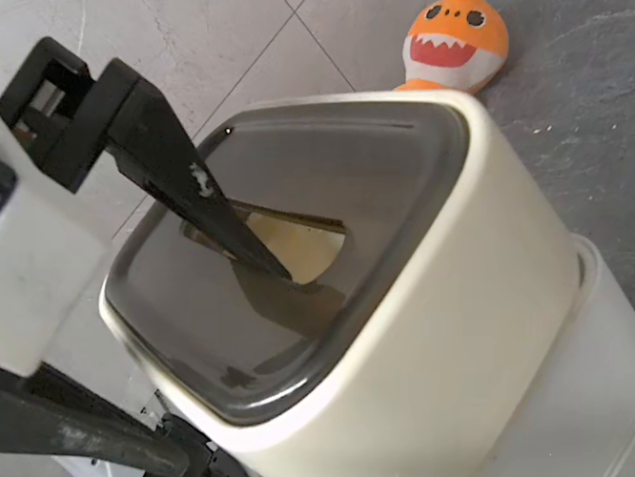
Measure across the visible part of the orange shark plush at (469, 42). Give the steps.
Physical span ~ 11.9 cm
Opposite edges: (405, 38), (509, 46)
Span in pixels = sqrt((509 - 405)**2 + (46 - 38)**2) = 104 px
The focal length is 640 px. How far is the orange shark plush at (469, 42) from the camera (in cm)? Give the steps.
Depth = focal length * physical span / span in pixels = 640 * 11.9 / 104 = 73.2 cm
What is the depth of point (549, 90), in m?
0.687
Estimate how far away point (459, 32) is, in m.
0.722
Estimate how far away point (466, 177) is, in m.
0.167
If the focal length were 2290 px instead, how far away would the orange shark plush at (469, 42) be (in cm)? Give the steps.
Depth = focal length * physical span / span in pixels = 2290 * 11.9 / 104 = 262.0 cm
